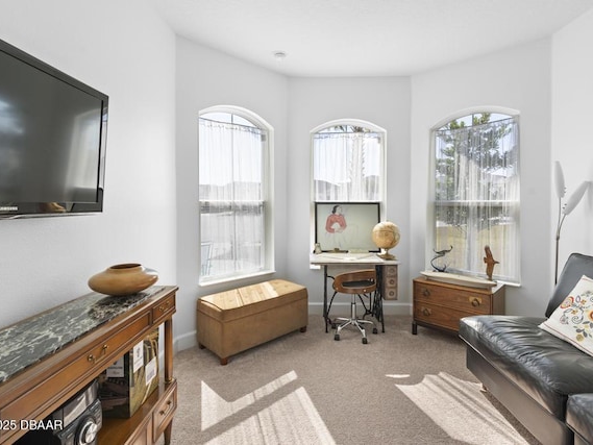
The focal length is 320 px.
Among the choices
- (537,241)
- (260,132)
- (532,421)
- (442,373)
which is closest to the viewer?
(532,421)

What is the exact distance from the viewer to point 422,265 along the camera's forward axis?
147 inches

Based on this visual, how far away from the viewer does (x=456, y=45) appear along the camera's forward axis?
10.1 feet

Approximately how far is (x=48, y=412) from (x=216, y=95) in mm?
2910

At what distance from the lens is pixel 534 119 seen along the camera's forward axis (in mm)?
2995

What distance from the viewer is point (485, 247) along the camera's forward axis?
123 inches

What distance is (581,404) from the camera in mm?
1377

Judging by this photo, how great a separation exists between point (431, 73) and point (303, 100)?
1.51 m

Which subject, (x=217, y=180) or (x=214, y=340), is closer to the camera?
(x=214, y=340)

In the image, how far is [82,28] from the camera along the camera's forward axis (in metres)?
1.83

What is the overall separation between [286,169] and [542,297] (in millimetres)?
2967

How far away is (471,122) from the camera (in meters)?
3.47

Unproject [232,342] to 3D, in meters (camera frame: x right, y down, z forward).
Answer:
(-0.54, 1.02, 2.78)

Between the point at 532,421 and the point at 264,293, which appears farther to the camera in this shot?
the point at 264,293

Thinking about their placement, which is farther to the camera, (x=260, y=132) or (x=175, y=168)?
(x=260, y=132)

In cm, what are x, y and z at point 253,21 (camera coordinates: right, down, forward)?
(-36, -169, 274)

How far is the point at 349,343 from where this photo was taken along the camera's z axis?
3123 mm

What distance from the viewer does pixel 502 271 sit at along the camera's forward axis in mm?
3256

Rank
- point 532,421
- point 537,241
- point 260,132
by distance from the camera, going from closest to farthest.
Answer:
point 532,421
point 537,241
point 260,132

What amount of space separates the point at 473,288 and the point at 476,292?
0.09 m

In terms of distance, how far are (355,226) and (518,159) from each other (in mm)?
1802

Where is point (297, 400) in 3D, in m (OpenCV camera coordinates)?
(0.01, 1.22, 2.22)

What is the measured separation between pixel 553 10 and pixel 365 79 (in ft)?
5.98
